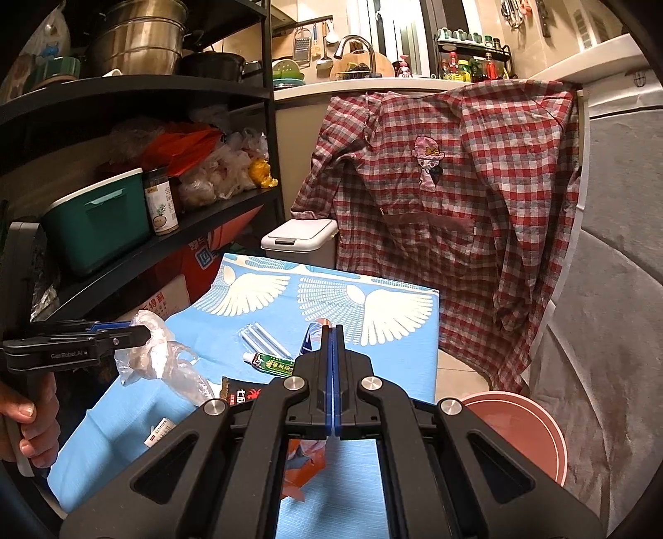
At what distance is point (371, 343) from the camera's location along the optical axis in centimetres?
38.7

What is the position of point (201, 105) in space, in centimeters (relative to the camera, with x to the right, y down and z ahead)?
(-45.5, -58.2, 66.6)

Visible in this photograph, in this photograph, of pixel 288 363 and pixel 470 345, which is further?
pixel 470 345

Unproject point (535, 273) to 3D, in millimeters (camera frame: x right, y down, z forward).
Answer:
(402, 3, 383)

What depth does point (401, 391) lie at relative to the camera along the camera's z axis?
0.074 m

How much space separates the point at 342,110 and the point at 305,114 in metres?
0.135

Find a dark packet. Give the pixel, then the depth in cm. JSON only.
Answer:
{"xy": [240, 393], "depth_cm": 28.1}

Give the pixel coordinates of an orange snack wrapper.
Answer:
[306,463]

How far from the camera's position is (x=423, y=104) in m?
0.543

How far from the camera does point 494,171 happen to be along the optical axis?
410 mm

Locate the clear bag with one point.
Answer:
(162, 360)

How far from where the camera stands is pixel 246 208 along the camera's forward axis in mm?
728

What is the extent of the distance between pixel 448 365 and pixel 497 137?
2.125 feet

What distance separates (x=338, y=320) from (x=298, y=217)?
543 millimetres

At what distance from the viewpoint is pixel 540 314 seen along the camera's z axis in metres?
0.393

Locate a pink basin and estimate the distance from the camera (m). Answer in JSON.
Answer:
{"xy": [521, 426], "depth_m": 0.272}

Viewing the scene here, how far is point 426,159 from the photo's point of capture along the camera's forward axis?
599 mm

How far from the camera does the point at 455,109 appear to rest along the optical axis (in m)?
0.467

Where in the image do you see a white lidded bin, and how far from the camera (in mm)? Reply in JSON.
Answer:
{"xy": [298, 240], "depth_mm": 724}

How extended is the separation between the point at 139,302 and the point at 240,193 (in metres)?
0.507

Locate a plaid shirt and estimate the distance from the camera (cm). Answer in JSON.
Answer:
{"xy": [455, 207], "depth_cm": 57.9}

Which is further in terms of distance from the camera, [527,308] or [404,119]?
[404,119]

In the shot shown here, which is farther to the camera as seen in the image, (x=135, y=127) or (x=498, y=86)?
(x=135, y=127)
